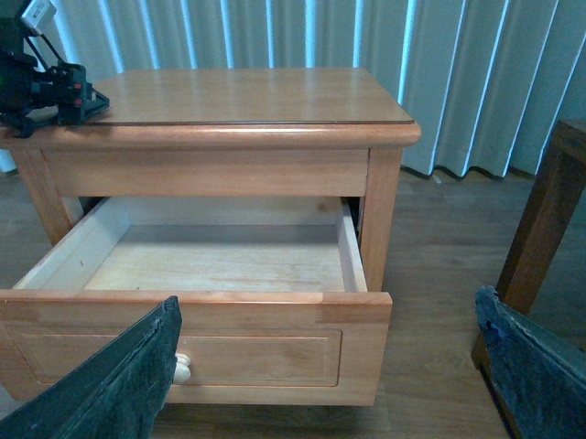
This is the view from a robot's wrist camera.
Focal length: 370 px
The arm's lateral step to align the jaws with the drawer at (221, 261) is eleven centimetres to the left.
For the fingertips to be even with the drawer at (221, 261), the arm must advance thirty-four centimetres.
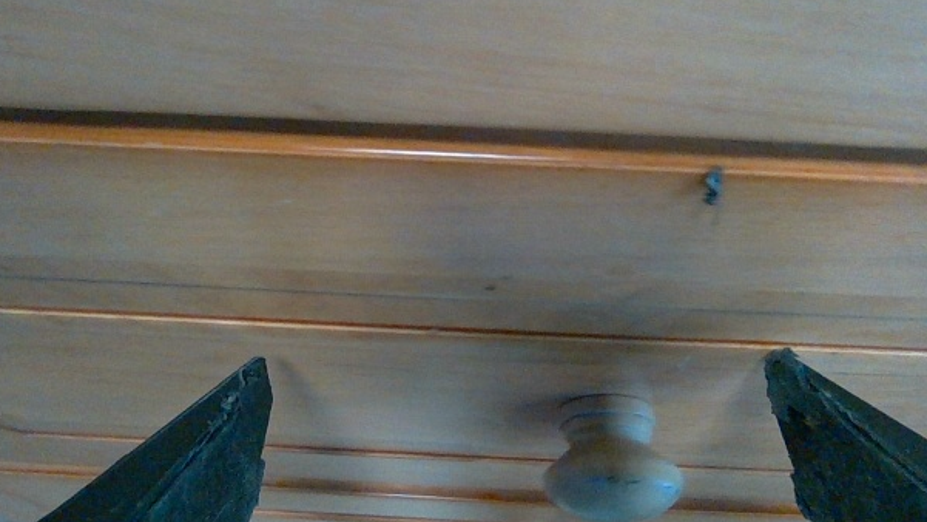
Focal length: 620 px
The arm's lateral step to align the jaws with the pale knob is two centimetres to the right.
